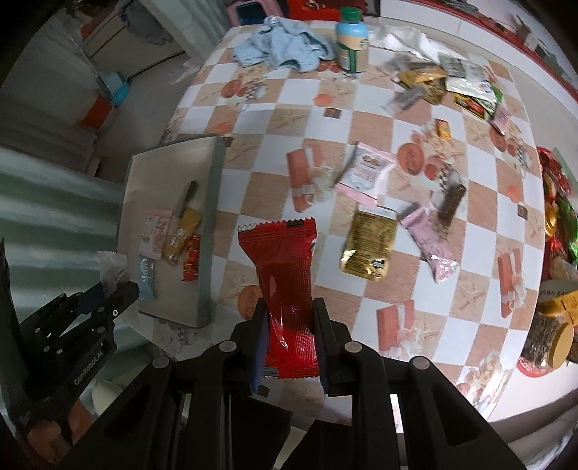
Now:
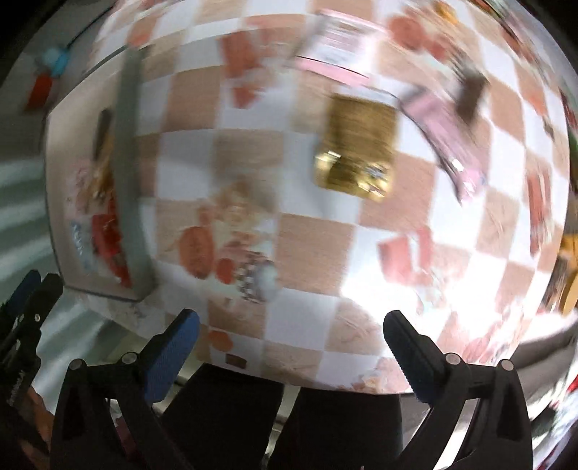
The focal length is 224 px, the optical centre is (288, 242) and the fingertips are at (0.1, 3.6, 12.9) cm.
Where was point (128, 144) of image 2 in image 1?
[212, 215]
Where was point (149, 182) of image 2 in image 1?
[224, 247]
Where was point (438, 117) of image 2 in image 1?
[422, 226]
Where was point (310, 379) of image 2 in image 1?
[316, 409]
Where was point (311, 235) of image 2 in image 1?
[333, 301]
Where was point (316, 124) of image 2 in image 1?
[344, 230]
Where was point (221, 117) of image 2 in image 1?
[282, 214]
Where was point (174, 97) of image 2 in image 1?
[250, 190]
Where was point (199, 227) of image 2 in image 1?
[257, 286]
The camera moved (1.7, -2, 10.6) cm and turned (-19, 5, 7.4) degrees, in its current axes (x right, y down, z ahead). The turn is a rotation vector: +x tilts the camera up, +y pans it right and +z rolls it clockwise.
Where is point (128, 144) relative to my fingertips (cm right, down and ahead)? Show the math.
Same point in image 1: (212, 215)
Lens distortion: too large to triangulate
Depth ≈ 17.7 cm
Right of the camera ≈ -17.2 cm
Down from the camera ≈ -10.6 cm
Offset = (right, down, depth) - fingertips = (-17.2, -10.6, 17.7) - (0.1, 3.6, 12.9) = (-17.3, -14.2, 4.8) cm
Would the fingertips close on that exact spot? no
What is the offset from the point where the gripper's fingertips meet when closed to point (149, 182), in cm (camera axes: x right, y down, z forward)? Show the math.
Same point in image 1: (224, 247)
Lens distortion: too large to triangulate
Depth ≈ 20.2 cm
Right of the camera ≈ -15.2 cm
Down from the camera ≈ -6.6 cm
Offset = (right, down, depth) - fingertips = (-15.2, -6.6, 20.2) - (0.1, 3.6, 12.9) = (-15.3, -10.2, 7.3) cm
Would the fingertips close on that exact spot? no
